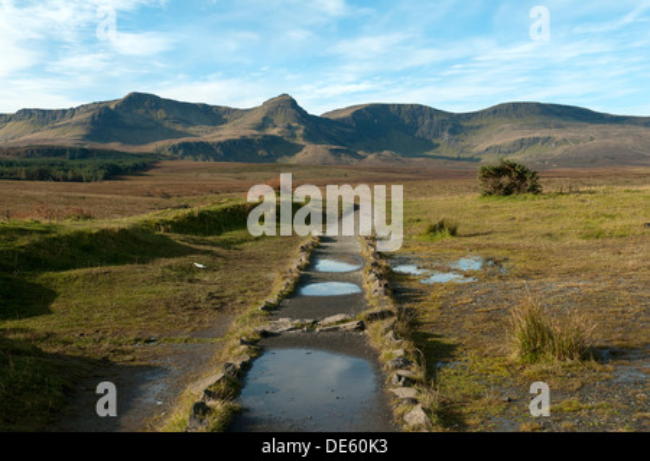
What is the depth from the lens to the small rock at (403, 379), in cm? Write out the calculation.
Opposite edges: (390, 377), (416, 378)
Real size across the view ~ 40.1 cm
Apparent size = sqrt((416 - 390)**2 + (378 - 377)**2) = 26 px
Focal length ~ 530 px
Depth = focal length * real size / apparent size = 530 * 40.1 / 26 = 817.4 cm
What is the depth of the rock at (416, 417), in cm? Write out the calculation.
Opposite edges: (405, 424), (425, 412)
Real size across the view ~ 29.8 cm
Apparent size = sqrt((425 - 405)**2 + (424 - 412)**2) = 23 px
Depth = focal length * real size / apparent size = 530 * 29.8 / 23 = 686.7 cm
